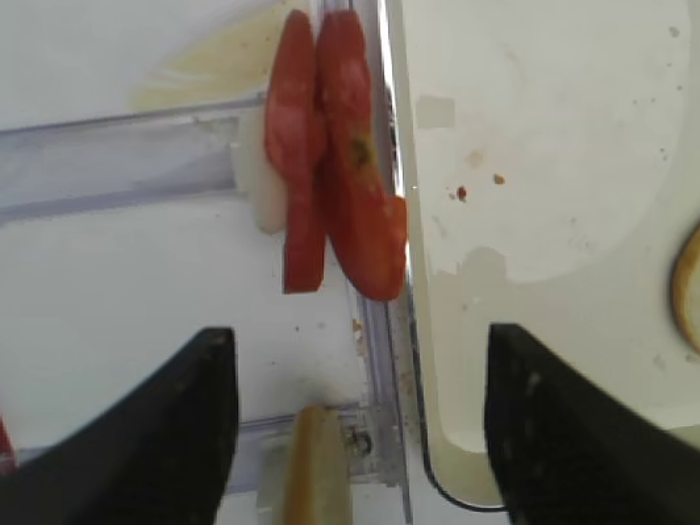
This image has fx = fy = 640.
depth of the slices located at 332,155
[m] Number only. 0.198
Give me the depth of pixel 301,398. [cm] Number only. 28.7
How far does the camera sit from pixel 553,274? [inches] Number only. 10.5
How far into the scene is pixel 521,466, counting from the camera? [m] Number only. 0.101
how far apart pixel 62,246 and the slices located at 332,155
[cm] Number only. 12.7
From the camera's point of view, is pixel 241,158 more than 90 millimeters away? yes
